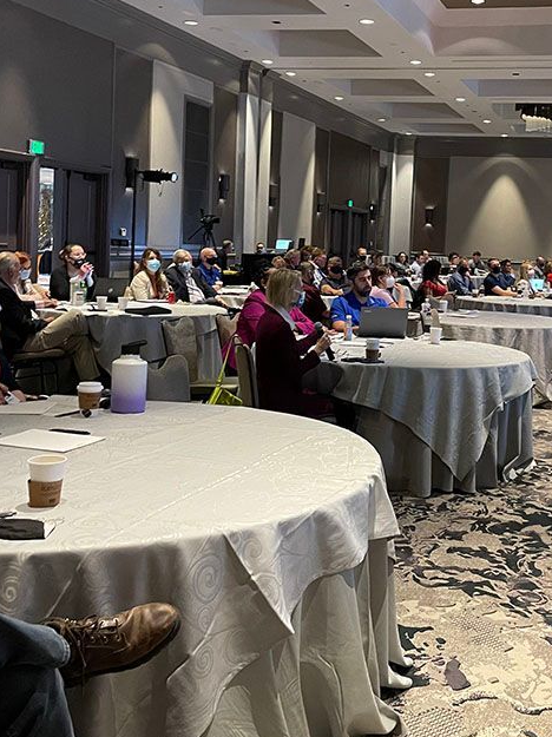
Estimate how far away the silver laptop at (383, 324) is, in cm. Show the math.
Opposite edges: (360, 321), (407, 323)
Real size ≈ 33.2 cm
Size in the image = √((407 − 360)² + (323 − 321)²) = 47 px
Focal length ≈ 930 px
Distance = focal length × real size / size in the image = 930 × 33.2 / 47 = 656.9 cm
